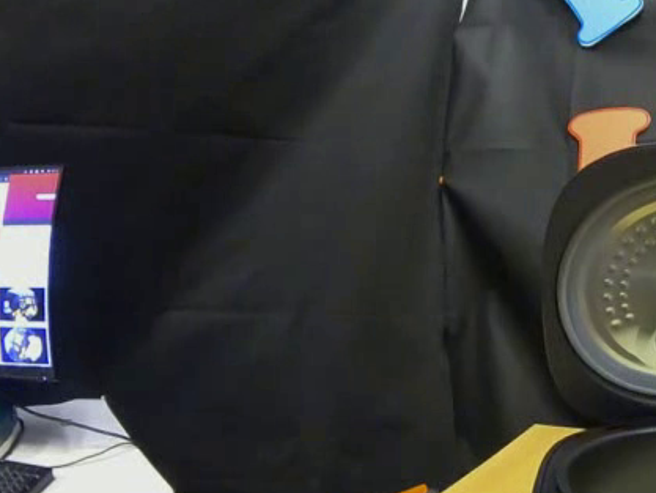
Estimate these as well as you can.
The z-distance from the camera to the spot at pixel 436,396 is 94.9 cm.
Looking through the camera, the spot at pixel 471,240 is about 95.5 cm away.
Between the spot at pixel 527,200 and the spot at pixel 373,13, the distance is 57.9 cm.
